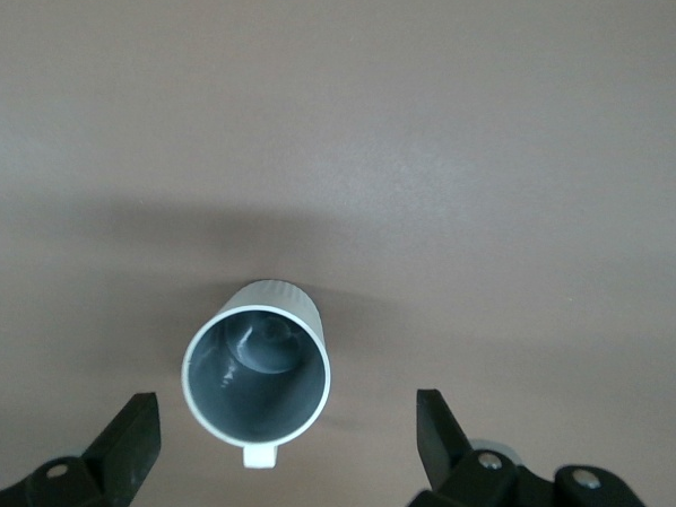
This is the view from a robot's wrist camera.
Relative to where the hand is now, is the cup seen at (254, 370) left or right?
left

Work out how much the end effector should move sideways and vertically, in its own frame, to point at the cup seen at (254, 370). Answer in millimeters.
left: 35 millimeters and down: 59 millimeters

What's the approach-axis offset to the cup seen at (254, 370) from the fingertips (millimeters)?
about 164 millimeters

